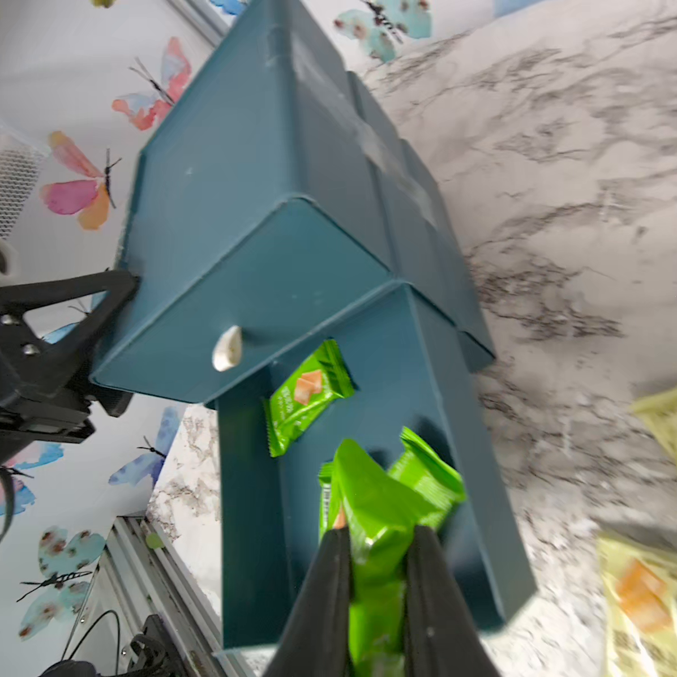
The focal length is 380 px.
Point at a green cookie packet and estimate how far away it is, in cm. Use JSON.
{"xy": [317, 383], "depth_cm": 29.6}
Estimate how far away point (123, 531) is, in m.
0.609
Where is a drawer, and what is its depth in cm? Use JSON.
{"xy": [298, 272], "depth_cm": 18.5}
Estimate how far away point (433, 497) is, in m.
0.218
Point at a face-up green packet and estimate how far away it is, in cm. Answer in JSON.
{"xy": [419, 470], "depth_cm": 22.6}
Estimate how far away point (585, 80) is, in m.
0.341
